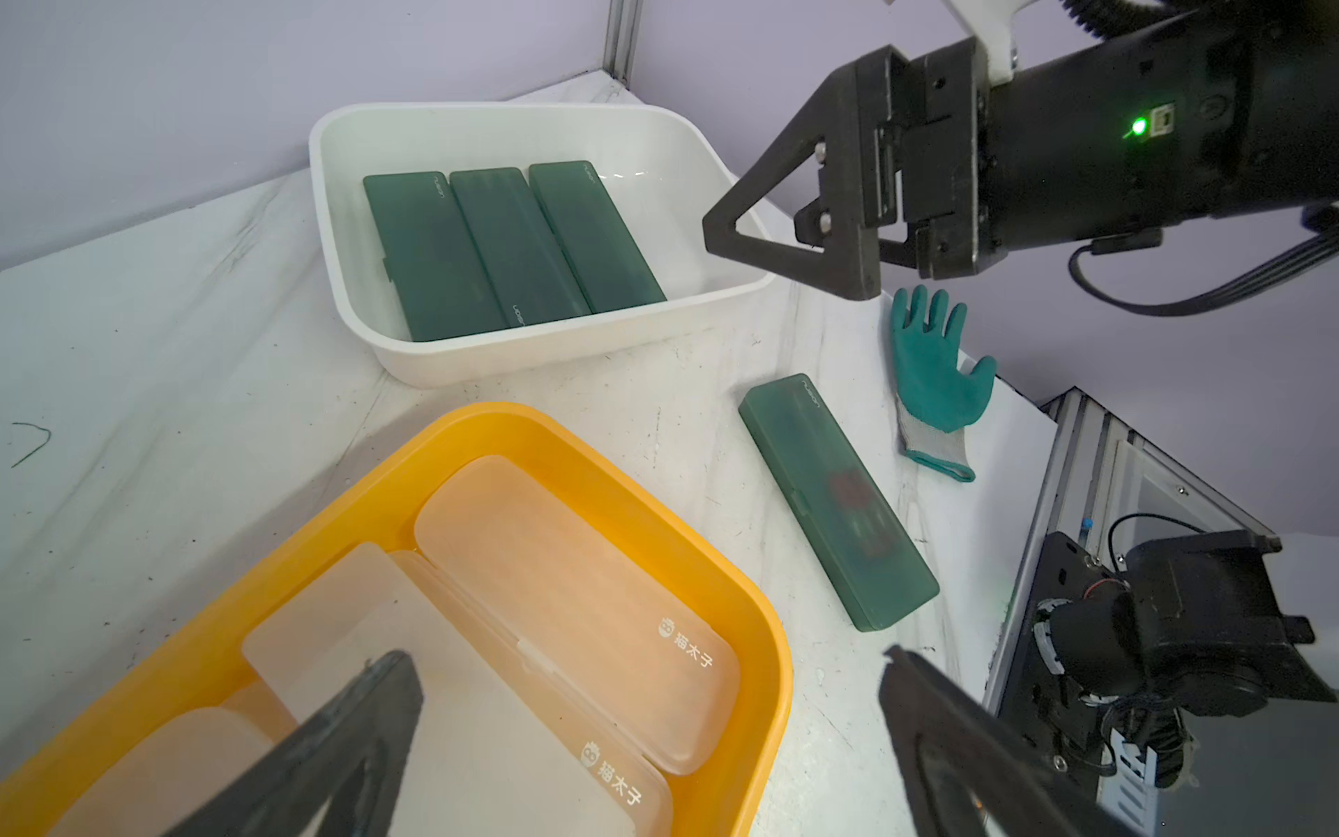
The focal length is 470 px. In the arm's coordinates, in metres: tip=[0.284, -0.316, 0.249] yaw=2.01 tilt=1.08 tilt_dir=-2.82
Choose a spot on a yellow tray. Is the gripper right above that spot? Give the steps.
Yellow tray: pixel (197, 669)
Where the gripper would land: (577, 727)
Error right in the image ≈ -0.172 m
Error up in the image ≈ 0.017 m
Image right, in the arm's axes = (cos(yaw), sin(yaw)) = (cos(2.01), sin(2.01)) = (-0.425, 0.905)
Image up, in the arm's axes = (-sin(yaw), cos(yaw)) = (-0.905, -0.425)
Move = error right * image right + error up * image up = -0.172 * (-0.425, 0.905) + 0.017 * (-0.905, -0.425) = (0.058, -0.163) m
New position = tip + move = (0.284, -0.316) + (0.058, -0.163) = (0.342, -0.479) m
Distance to move = sqrt(0.058^2 + (-0.163)^2) = 0.173 m
Lined up (within 0.02 m)? 0.173 >= 0.02, so no
